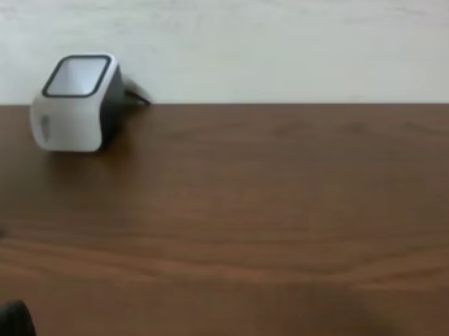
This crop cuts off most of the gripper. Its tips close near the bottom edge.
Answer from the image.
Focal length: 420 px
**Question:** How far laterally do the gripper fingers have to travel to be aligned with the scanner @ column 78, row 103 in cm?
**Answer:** left: 18.0

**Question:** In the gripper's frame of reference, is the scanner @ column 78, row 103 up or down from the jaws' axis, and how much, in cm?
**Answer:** down: 5.1

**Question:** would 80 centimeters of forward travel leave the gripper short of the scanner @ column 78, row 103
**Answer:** No

